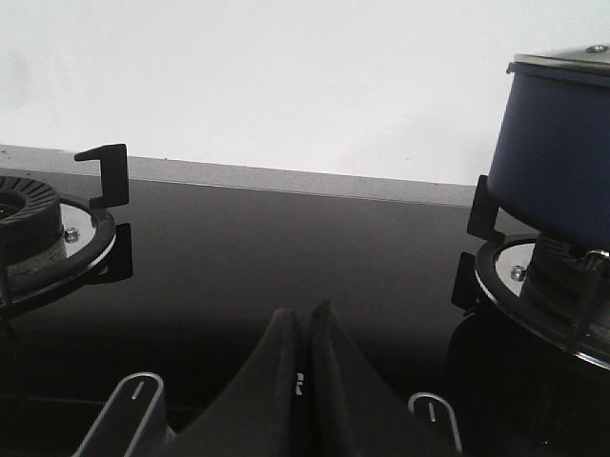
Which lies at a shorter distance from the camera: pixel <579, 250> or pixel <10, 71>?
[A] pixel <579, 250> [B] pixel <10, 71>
[A]
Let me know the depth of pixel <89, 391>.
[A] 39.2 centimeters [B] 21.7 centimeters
[B]
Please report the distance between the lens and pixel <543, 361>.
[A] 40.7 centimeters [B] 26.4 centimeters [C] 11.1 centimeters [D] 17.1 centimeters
[B]
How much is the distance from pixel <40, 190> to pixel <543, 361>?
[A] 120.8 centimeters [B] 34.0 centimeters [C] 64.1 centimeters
[B]
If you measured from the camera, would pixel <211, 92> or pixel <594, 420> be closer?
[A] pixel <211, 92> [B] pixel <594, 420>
[B]
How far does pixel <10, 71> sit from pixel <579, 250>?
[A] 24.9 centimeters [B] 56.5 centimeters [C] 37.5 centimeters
[B]
